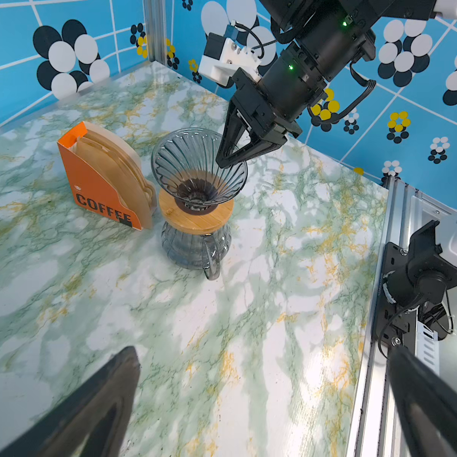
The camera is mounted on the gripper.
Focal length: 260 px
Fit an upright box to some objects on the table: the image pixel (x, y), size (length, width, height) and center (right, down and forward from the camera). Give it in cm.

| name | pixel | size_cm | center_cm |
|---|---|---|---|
| orange coffee filter box | [90, 190] | [12.4, 4.9, 11.0] | [-17.9, -5.2, 40.2] |

